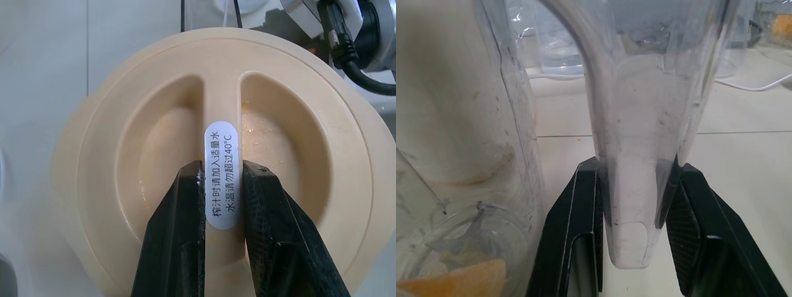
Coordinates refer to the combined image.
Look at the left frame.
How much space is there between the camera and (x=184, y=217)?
6.5 centimetres

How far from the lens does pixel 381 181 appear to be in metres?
0.095

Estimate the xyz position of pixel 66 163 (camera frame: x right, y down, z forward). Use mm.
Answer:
(-56, 6, 104)

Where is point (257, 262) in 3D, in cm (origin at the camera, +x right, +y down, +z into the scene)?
(1.8, 3.3, 7.2)

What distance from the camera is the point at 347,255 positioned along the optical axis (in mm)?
88

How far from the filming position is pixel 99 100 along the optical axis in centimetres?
11.2

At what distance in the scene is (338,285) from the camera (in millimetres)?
54

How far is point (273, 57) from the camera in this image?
11.3 cm

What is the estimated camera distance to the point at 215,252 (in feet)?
0.287

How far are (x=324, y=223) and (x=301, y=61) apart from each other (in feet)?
0.238

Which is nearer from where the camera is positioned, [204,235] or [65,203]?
[204,235]

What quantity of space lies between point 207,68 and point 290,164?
58mm

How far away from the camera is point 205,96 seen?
0.105 m

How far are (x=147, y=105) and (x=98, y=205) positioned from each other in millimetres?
48

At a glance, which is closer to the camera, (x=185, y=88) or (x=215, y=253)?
(x=215, y=253)

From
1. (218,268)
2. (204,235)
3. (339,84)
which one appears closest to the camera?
(204,235)

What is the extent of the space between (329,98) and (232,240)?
0.074m
